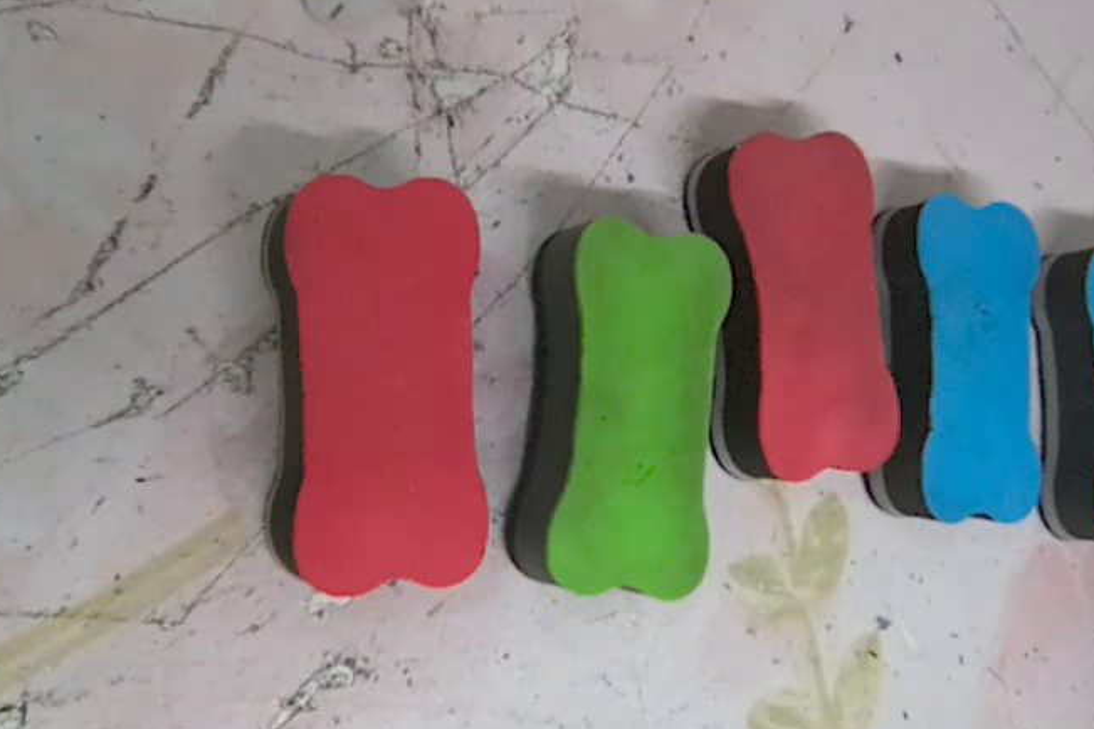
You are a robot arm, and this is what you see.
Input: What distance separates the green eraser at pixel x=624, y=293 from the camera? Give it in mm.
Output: 231
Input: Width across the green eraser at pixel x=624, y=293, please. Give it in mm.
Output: 37
